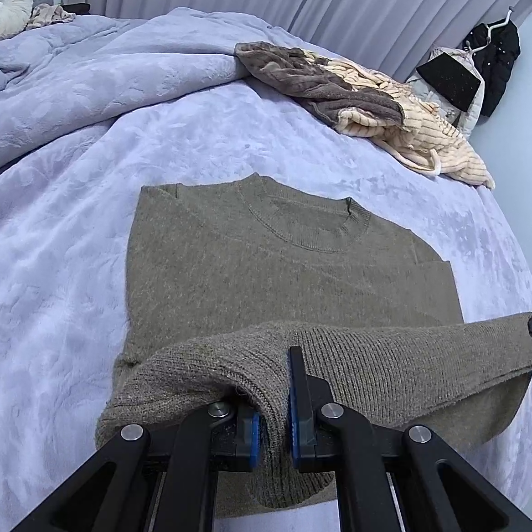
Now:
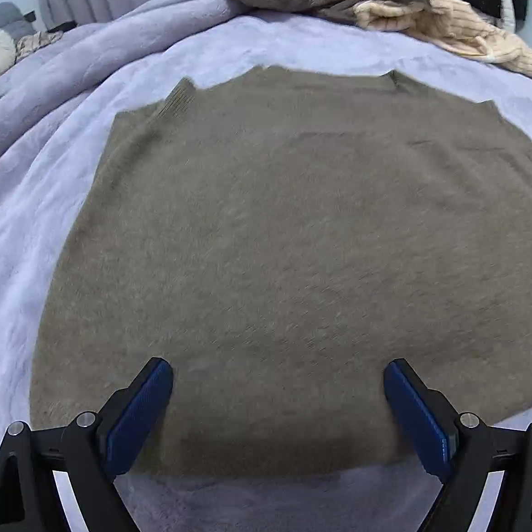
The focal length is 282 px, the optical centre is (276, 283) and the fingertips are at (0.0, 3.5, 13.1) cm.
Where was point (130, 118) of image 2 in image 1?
[154, 195]
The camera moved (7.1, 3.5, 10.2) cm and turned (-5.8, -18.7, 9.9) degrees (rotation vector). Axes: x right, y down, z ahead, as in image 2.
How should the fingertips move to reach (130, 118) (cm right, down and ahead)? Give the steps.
Match in image 1: (154, 195)
Lens distortion: too large to triangulate
Depth by eye ≈ 19.1 cm
Right of the camera ≈ -12.8 cm
Down from the camera ≈ -14.5 cm
Offset = (right, down, depth) - fingertips = (-12.8, -14.5, 19.1) - (0.0, 3.5, 13.1) = (-12.8, -18.0, 6.0) cm
Between the fingers? no
